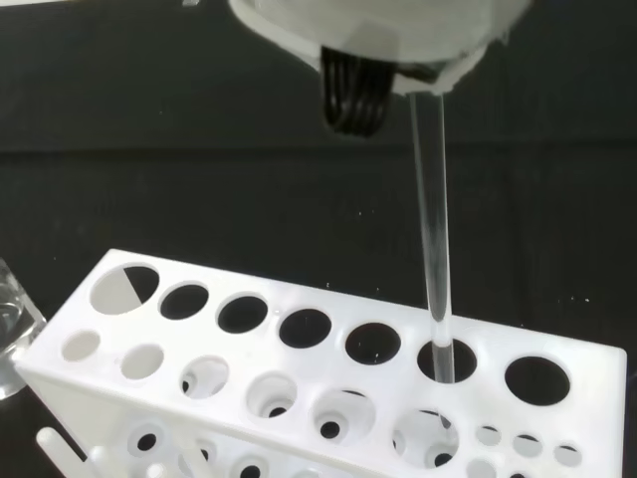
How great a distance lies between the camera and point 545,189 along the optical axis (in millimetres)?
419

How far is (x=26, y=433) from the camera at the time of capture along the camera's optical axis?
1.073ft

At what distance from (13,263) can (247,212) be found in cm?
16.7

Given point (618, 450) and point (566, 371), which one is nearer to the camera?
point (618, 450)

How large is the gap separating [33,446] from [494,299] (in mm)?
264

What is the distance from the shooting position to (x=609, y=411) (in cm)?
20.1

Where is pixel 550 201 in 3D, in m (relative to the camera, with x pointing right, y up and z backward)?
(0.153, 0.026, -0.409)

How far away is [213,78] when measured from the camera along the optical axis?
590 millimetres

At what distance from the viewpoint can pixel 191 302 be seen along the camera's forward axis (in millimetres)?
273

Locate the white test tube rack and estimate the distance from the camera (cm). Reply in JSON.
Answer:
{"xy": [328, 383], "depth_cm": 22.2}

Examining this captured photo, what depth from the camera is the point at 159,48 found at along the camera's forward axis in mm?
651

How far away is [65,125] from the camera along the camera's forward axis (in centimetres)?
55.7

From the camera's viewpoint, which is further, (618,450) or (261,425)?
(261,425)

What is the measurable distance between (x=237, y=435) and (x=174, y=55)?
0.508 meters

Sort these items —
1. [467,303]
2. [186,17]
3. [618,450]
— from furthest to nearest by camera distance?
[186,17], [467,303], [618,450]

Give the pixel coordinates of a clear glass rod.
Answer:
[433, 229]

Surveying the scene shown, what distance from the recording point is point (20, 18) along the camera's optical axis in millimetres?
758

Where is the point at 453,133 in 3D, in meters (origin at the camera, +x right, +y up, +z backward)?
(0.103, 0.083, -0.477)

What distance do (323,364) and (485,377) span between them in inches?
2.29
